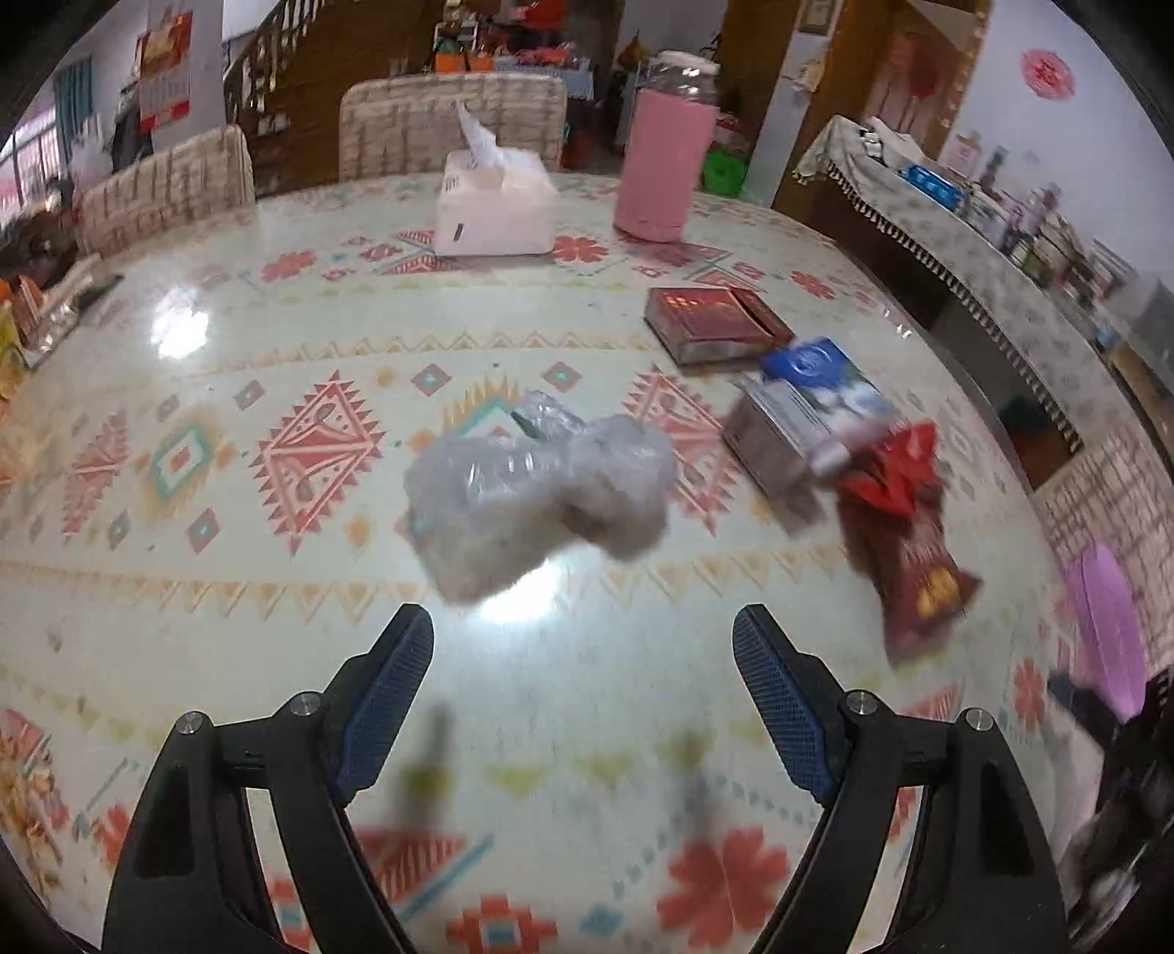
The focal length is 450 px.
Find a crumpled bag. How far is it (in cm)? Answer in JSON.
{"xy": [540, 498], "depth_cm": 16.2}
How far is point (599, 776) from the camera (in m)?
0.135
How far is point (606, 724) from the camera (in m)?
0.147
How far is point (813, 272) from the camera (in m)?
0.411
